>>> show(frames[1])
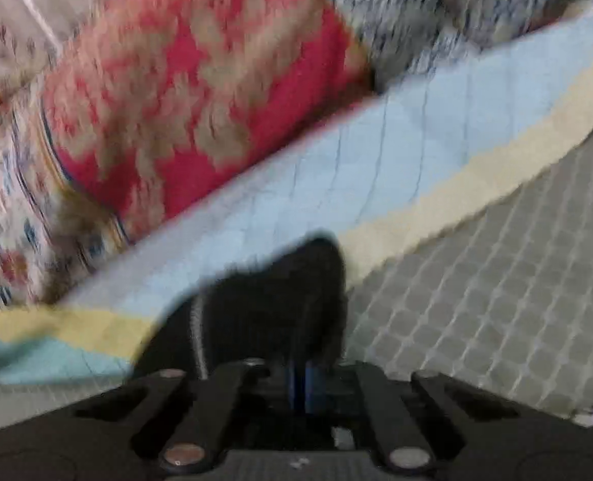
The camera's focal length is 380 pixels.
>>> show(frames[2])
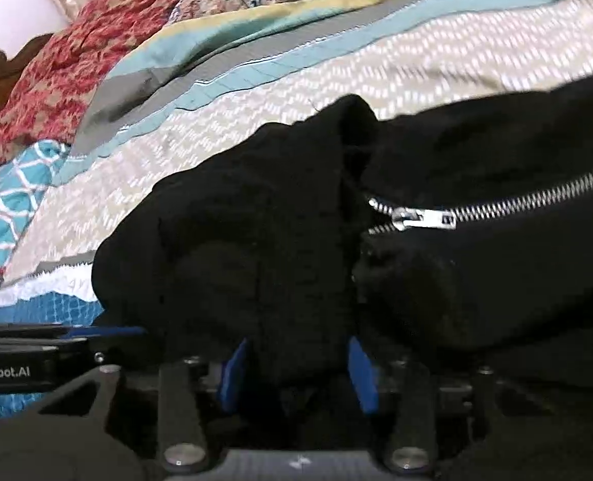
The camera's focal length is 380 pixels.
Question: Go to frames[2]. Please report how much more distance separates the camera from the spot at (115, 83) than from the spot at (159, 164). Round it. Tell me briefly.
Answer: By about 36 cm.

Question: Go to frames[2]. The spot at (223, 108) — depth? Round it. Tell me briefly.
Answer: It's roughly 47 cm from the lens.

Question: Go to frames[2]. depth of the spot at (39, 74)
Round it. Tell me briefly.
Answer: 96 cm.

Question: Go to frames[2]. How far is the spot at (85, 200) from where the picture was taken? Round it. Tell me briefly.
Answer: About 52 cm from the camera.

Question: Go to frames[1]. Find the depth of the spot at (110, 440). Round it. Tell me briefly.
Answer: 5 cm or so.

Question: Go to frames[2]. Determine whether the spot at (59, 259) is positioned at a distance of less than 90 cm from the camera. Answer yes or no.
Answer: Yes

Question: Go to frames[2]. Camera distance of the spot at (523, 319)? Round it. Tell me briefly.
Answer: The spot at (523, 319) sits about 11 cm away.

